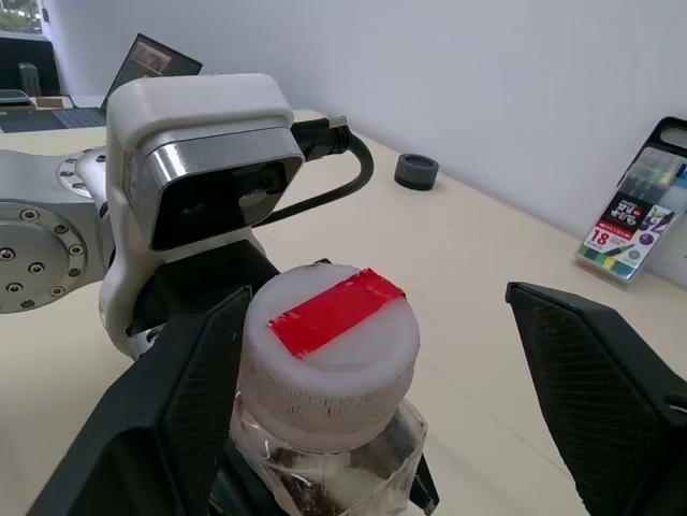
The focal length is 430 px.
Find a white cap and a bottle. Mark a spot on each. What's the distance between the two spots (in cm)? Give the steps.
White cap: at (327, 400), depth ~ 8.8 cm
Bottle: at (325, 427), depth ~ 9.3 cm
Gap in the image plane ~ 0.8 cm
Depth gap = 9.3 - 8.8 = 0.5 cm
Straight-line distance = sqrt(gap in the image plane**2 + depth gap**2) = sqrt(0.8**2 + 0.5**2) = 0.9 cm
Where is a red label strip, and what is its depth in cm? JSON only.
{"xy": [304, 328], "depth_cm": 9.8}
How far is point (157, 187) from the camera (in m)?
0.100
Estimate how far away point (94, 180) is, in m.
0.181
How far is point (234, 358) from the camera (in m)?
0.092
